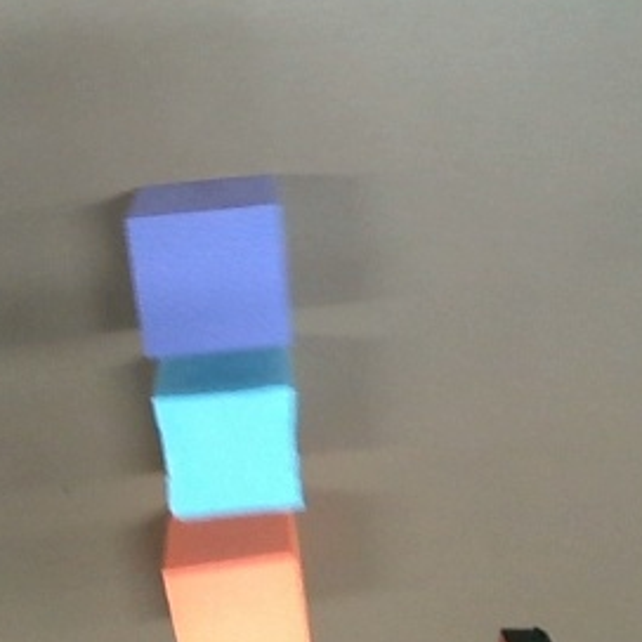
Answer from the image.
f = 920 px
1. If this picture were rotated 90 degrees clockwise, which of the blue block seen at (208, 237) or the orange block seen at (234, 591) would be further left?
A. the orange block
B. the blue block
A
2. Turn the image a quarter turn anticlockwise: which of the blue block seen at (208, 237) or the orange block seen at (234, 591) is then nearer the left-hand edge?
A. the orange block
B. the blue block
B
